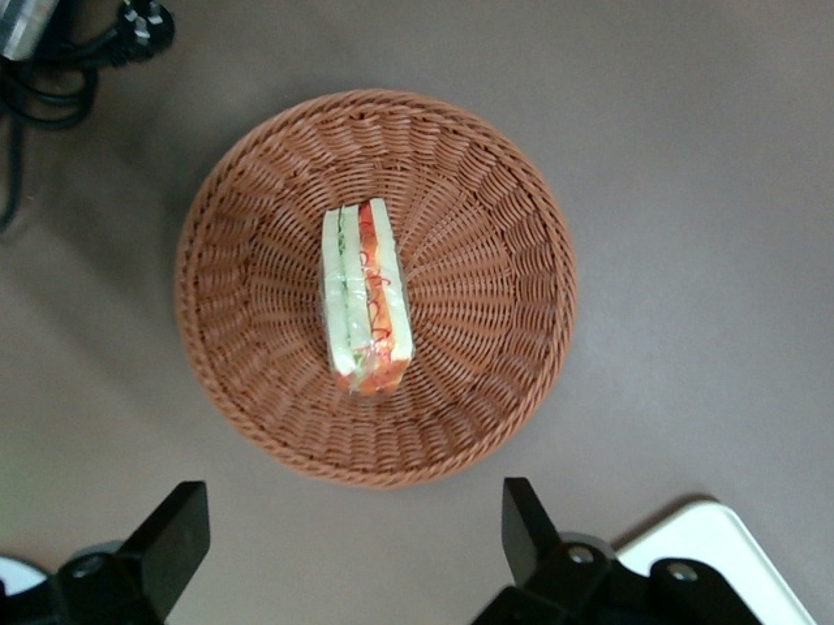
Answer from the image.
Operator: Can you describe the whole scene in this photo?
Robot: A round woven basket sits on a plain grey surface with a wrapped sandwich inside it. Two black gripper fingers reach in from the bottom edge, and a coiled black cable lies at the top left. Parts of white objects show at the bottom corners.
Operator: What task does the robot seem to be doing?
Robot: It seems to be picking up or placing food in a container.
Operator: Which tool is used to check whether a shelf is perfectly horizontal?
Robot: A spirit level
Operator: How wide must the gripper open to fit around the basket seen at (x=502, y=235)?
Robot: 29.0 cm
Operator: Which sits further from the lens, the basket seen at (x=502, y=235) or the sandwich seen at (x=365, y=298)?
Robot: the basket
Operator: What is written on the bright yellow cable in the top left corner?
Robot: The cable is black, not yellow.
